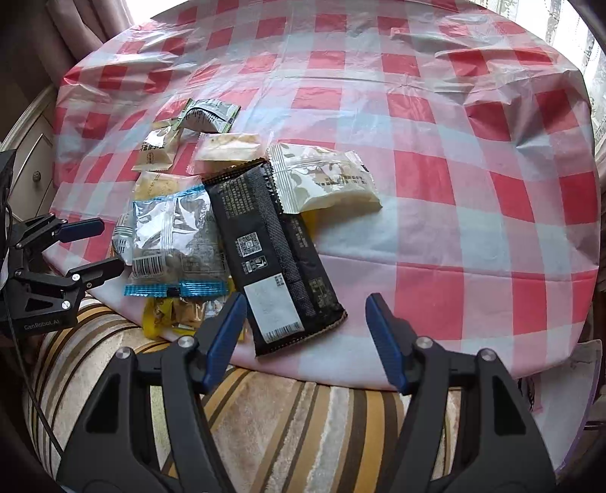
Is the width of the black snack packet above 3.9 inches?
No.
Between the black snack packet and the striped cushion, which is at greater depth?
The black snack packet.
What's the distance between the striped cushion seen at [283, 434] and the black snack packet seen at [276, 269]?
3.8 inches.
